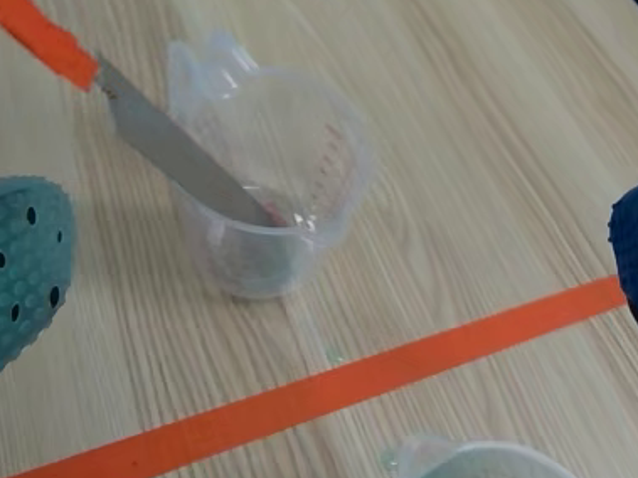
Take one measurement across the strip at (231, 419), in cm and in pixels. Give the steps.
Real span ≈ 2.0 cm
Edge pixels: (226, 404), (241, 445)
Span in pixels = √((241 - 226)² + (445 - 404)²) = 44 px
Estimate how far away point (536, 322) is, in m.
0.376
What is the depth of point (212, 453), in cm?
29.4
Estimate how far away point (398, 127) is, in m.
0.437
